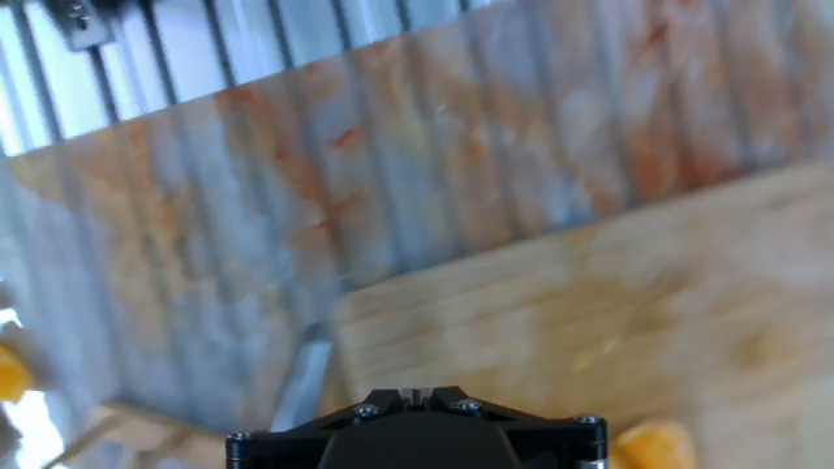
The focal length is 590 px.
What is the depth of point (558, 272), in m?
0.378
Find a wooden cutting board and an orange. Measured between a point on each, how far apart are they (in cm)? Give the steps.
Wooden cutting board: at (649, 314), depth ~ 38.1 cm
Orange: at (656, 444), depth ~ 36.0 cm
Gap in the image plane ~ 7.7 cm
Depth gap = 38.1 - 36.0 = 2.1 cm
Distance = sqrt(gap in the image plane**2 + depth gap**2) = sqrt(7.7**2 + 2.1**2) = 8.0 cm
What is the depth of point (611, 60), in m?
0.381
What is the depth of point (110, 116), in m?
0.381
